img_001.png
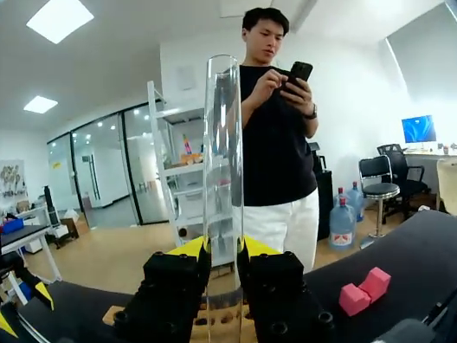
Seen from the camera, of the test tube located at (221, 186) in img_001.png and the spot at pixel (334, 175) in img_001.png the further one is the spot at pixel (334, 175) in img_001.png.
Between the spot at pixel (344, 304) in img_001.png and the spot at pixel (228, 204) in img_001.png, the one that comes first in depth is the spot at pixel (228, 204) in img_001.png.
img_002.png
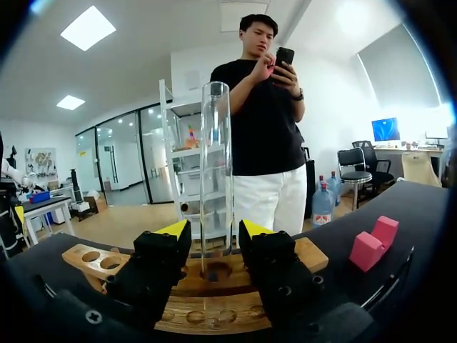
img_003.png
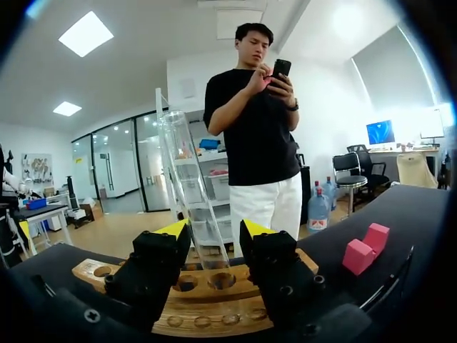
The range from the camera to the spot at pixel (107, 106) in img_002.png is 282 cm.
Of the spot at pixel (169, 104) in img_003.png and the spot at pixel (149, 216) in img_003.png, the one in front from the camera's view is the spot at pixel (169, 104) in img_003.png.
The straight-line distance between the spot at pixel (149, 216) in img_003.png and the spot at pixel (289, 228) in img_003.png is 287 cm.
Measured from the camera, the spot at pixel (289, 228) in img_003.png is 63 cm away.
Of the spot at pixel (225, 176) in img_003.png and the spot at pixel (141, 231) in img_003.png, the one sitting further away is the spot at pixel (141, 231) in img_003.png.
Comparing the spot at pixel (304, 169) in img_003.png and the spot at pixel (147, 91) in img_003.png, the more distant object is the spot at pixel (147, 91) in img_003.png.
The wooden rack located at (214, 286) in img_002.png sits 7 cm from the camera.
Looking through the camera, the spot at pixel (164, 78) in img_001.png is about 179 cm away.
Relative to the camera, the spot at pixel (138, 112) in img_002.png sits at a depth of 304 cm.
